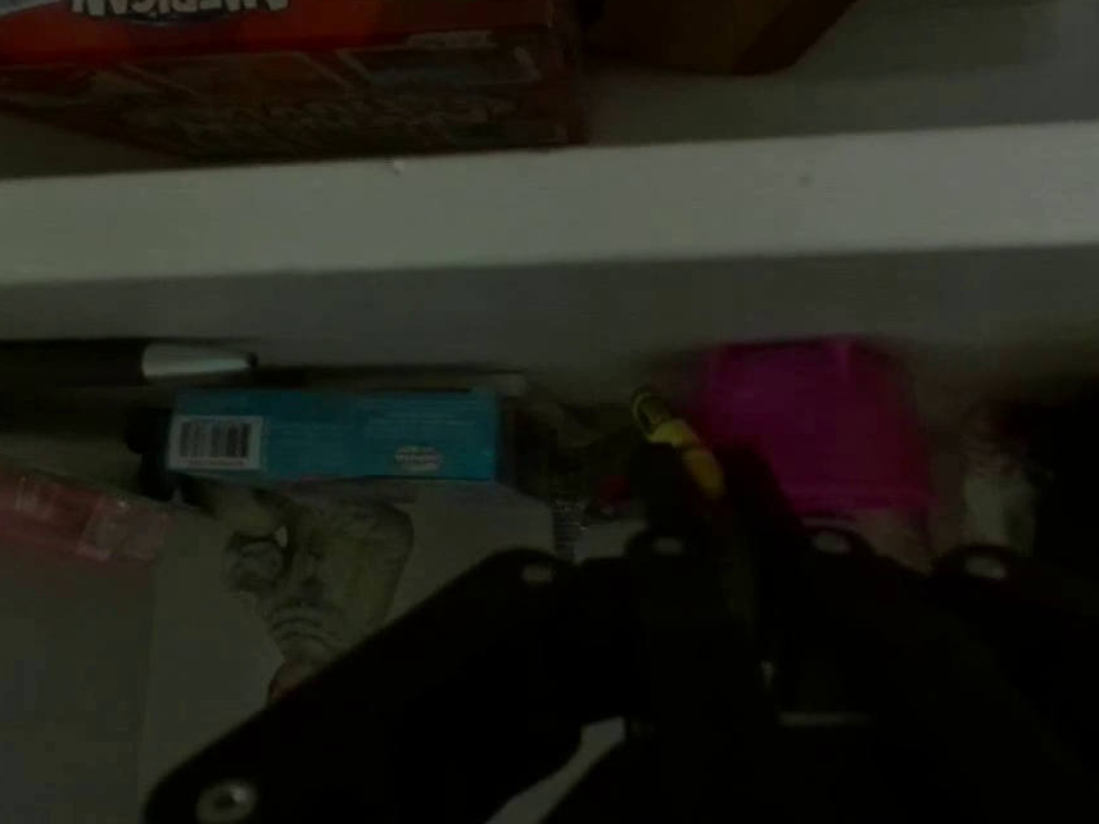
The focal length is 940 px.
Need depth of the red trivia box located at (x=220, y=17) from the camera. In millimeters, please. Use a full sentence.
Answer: Along the camera's viewing axis, the red trivia box located at (x=220, y=17) is 341 millimetres out.
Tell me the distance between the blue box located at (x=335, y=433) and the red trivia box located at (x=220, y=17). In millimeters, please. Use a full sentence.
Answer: The estimated distance from the red trivia box located at (x=220, y=17) to the blue box located at (x=335, y=433) is 190 millimetres.
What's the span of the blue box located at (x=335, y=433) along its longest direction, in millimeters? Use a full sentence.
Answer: A ruler laid along the blue box located at (x=335, y=433) would read about 87 millimetres.
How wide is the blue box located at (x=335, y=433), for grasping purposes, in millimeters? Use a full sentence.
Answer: In reality, the blue box located at (x=335, y=433) is 22 millimetres wide.
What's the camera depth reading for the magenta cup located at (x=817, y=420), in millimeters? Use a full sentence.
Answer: Seen from the camera, the magenta cup located at (x=817, y=420) lies at a depth of 198 millimetres.
